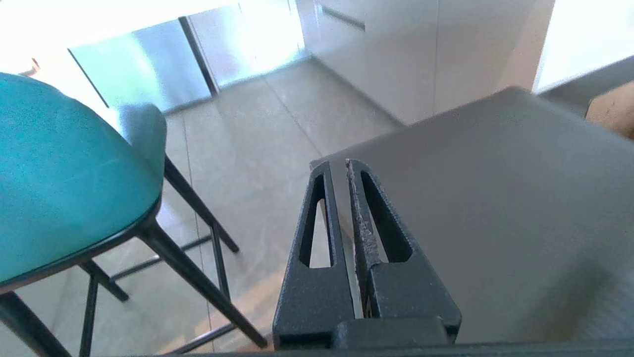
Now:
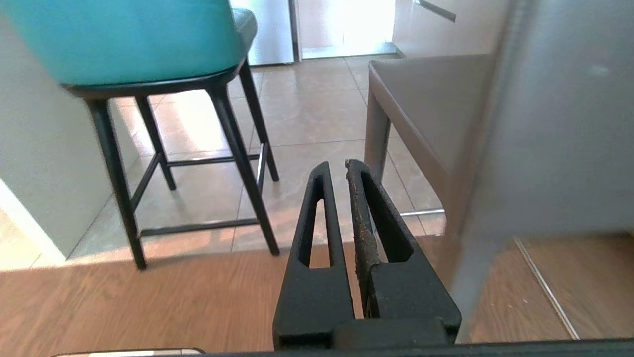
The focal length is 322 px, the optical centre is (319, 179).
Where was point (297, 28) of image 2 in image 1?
[204, 59]
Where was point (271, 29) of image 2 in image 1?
[176, 68]
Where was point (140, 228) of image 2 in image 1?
out of view
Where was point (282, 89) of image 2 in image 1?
[209, 132]
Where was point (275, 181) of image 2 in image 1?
[236, 253]
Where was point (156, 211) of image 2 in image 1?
[114, 336]
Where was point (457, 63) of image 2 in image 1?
[404, 144]
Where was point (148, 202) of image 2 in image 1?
[102, 324]
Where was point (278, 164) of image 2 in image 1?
[232, 232]
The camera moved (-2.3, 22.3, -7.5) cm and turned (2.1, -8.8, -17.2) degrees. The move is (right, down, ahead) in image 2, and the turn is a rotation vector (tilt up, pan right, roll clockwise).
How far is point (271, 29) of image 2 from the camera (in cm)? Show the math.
In image 1: (176, 68)
Lens distortion: small
With the camera's turn undone = (176, 68) rotated by (-2.1, 8.8, 17.2) degrees = (267, 58)
Parallax in y = 58 - 29 = 29 px
Pixels from centre = 58 - 179 = -121 px
Depth = (focal length * move down - pixels from centre * move ahead) / parallax = (322 * 22.3 - (-121) * (-7.5)) / 29 = (7180.6 - 907.5) / 29 = 6273.1 / 29 = 216.3 cm
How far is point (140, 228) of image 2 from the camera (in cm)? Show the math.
In image 1: out of view, so can't triangulate
Estimated depth: about 109.2 cm
